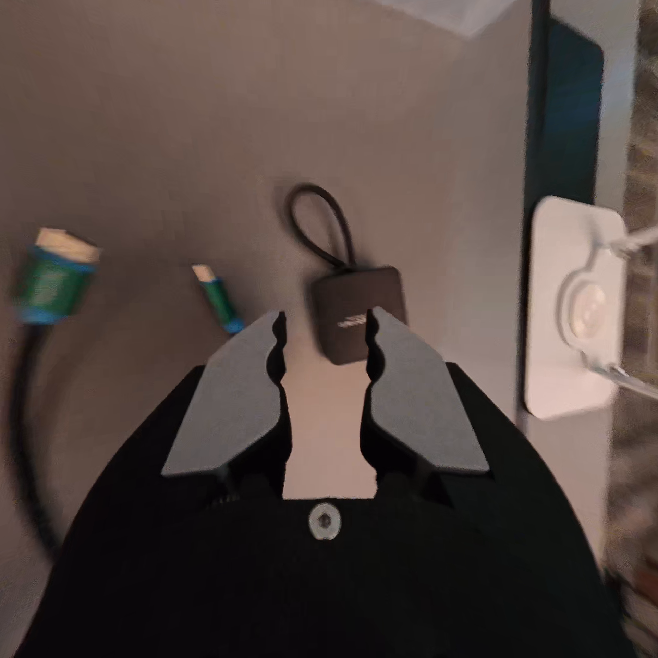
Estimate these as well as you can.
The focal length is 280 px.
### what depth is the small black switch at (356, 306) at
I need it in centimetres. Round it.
19 cm

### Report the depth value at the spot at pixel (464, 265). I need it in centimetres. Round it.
25 cm

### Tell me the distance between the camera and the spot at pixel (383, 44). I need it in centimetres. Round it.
20 cm

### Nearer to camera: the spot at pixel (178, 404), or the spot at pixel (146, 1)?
the spot at pixel (178, 404)

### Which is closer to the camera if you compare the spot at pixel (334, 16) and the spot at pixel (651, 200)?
the spot at pixel (334, 16)

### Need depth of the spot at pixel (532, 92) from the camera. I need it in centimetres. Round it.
26 cm

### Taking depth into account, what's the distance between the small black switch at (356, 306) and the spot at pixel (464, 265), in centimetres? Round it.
12 cm

